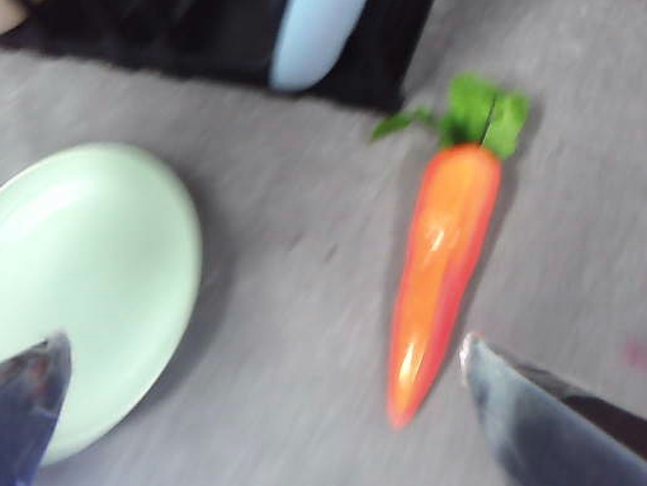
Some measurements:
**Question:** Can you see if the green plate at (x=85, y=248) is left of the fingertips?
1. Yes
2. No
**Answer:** 1

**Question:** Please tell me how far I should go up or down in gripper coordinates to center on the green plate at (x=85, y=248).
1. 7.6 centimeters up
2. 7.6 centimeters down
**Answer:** 2

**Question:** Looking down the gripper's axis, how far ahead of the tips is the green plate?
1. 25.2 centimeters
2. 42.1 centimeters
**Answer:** 1

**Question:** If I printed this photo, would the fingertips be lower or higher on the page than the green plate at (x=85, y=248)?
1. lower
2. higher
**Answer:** 1

